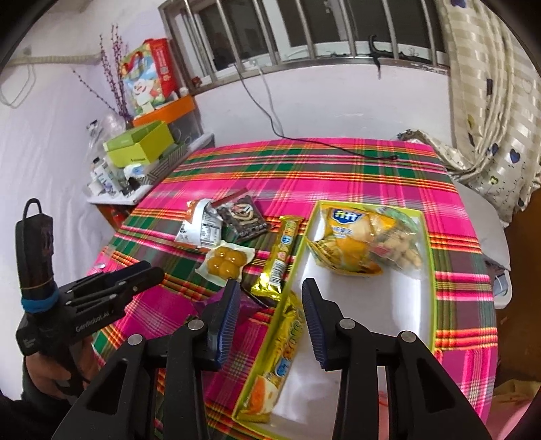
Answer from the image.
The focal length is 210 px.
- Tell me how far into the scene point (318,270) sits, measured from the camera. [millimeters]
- About 241 mm.
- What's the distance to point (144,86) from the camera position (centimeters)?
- Close to 58.6 cm.
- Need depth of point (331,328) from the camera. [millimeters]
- 76 mm, roughly.
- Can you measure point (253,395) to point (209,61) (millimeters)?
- Around 1026 mm.
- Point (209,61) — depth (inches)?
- Maybe 25.3 in.
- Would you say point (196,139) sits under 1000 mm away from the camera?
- Yes.
